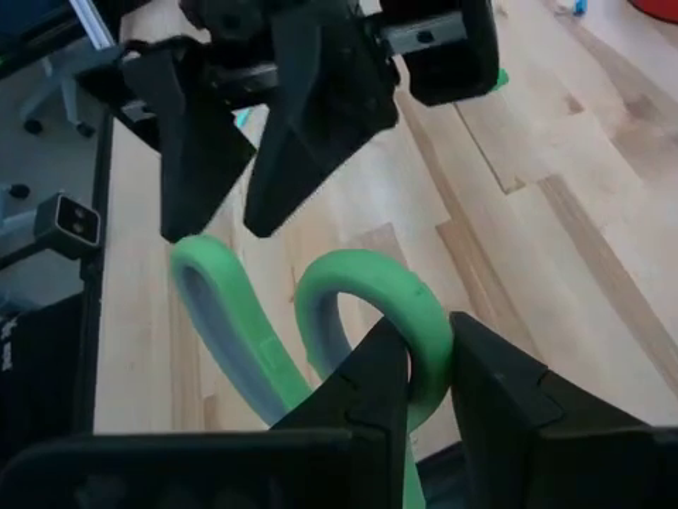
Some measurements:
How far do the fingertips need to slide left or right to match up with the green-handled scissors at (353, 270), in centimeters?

Roughly 1.8 cm left for the green-handled scissors at (353, 270).

